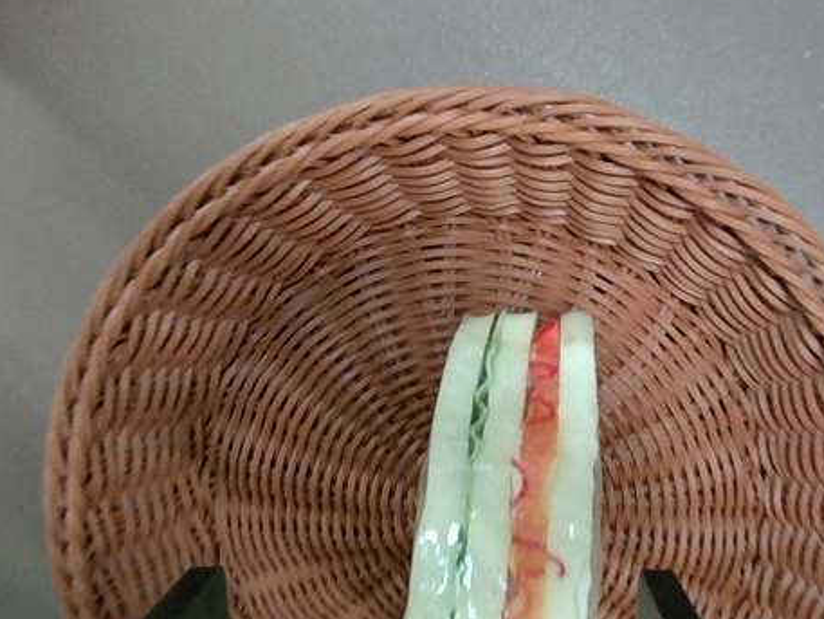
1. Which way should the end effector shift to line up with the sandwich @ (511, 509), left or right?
right
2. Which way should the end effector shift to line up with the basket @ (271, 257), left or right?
left
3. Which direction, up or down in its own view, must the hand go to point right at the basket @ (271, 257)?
up
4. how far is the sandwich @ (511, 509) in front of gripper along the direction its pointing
34 mm
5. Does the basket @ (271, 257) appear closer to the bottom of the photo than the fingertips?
no
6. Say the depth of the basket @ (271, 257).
248 mm
